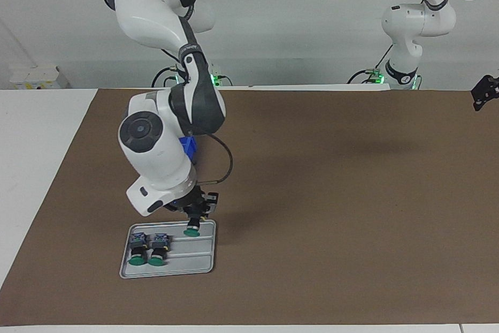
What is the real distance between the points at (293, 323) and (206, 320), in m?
0.206
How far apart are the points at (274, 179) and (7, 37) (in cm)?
168.9
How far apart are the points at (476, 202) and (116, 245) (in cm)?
103.0
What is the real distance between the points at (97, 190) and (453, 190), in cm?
107.1
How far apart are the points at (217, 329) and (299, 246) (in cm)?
28.1
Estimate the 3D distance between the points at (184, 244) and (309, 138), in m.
0.509
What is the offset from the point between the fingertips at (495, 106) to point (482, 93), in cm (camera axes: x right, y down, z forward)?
-7.0, -1.7, -7.0
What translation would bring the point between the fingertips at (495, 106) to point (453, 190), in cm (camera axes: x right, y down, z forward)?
1.1, 22.3, 22.9
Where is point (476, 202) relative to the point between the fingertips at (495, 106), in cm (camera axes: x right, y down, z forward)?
7.1, 25.5, 21.2
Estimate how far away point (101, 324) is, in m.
0.774
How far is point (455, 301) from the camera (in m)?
0.817
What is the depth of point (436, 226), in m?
0.932
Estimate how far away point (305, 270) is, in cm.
85.9
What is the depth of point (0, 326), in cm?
76.8
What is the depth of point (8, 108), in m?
1.162
